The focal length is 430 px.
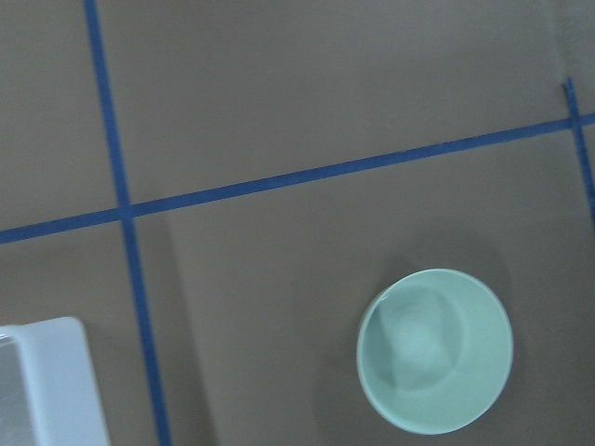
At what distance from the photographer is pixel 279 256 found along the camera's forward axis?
13.82 inches

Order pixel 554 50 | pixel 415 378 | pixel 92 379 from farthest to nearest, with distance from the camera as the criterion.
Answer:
pixel 554 50
pixel 415 378
pixel 92 379

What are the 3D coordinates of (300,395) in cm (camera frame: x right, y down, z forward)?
(0.2, 13.7, 34.8)

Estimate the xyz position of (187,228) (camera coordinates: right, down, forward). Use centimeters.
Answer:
(-8.8, 0.2, 34.4)

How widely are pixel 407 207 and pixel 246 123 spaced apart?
15.1 centimetres

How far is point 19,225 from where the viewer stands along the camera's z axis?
12.94 inches

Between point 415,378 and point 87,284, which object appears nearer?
point 87,284

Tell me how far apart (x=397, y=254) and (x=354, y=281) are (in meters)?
0.04

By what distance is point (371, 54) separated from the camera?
1.208ft

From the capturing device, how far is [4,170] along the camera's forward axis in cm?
32.9

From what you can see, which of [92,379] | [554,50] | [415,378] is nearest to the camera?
[92,379]

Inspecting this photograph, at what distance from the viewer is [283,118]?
0.36 meters

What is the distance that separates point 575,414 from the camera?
375 millimetres

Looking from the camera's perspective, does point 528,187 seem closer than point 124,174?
No

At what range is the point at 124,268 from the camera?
0.34 meters

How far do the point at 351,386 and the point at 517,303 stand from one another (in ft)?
0.53

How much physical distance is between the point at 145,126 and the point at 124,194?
56mm

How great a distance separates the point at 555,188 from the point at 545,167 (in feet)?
0.07

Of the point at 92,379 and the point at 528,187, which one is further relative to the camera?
the point at 528,187

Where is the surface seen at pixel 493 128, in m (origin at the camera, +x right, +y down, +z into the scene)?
(0.171, -0.085, 0.378)

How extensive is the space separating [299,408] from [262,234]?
0.14m

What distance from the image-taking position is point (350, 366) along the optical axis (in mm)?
354

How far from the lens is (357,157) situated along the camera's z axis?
36.3 centimetres
